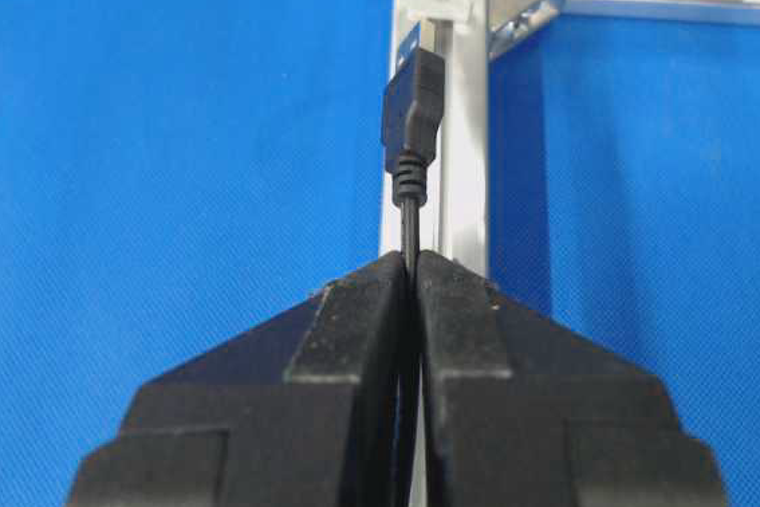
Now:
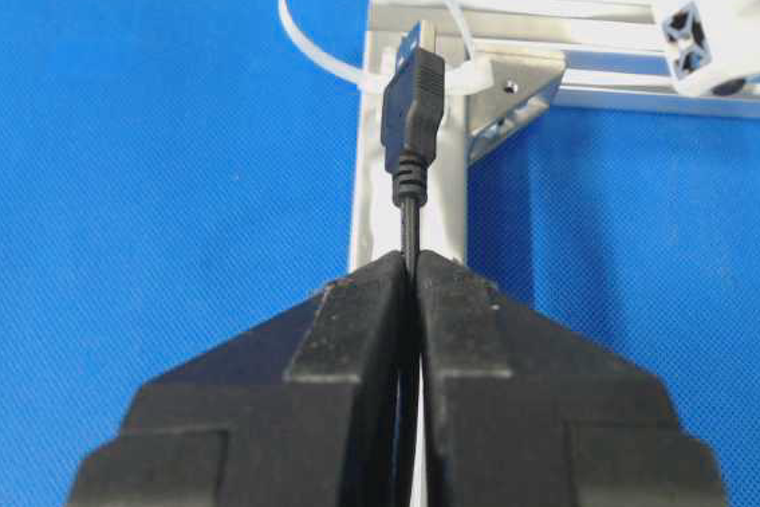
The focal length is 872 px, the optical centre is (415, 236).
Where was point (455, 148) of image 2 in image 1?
[476, 42]
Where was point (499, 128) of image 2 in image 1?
[515, 29]
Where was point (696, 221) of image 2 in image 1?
[691, 112]
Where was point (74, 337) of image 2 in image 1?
[150, 208]
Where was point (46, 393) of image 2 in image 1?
[128, 253]
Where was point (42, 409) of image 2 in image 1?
[126, 266]
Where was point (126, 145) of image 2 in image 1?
[188, 50]
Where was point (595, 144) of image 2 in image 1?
[602, 46]
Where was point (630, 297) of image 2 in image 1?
[632, 175]
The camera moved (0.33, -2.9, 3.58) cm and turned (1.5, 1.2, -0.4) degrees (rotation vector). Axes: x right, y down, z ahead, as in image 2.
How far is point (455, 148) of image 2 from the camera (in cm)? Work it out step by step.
Match in image 1: (476, 42)
Lens distortion: small
Without the rotation = (476, 42) rotated by (-1.5, -1.2, 0.4) degrees = (459, 66)
Shift in y = 66 - 148 = -82 px
Pixels from centre = 66 - 236 = -170 px
Depth = (focal length * move down - pixels from centre * move ahead) / shift = (872 * (-2.9) - (-170) * 3.58) / (-82) = (-2528.8 - (-608.6)) / (-82) = -1920.2 / (-82) = 23.4 cm
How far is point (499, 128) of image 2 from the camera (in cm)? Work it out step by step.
Match in image 1: (515, 29)
Lens distortion: small
Without the rotation = (515, 29) rotated by (-1.5, -1.2, 0.4) degrees = (497, 54)
Shift in y = 54 - 128 = -74 px
Pixels from centre = 54 - 236 = -182 px
Depth = (focal length * move down - pixels from centre * move ahead) / shift = (872 * (-2.9) - (-182) * 3.58) / (-74) = (-2528.8 - (-651.56)) / (-74) = -1877.24 / (-74) = 25.4 cm
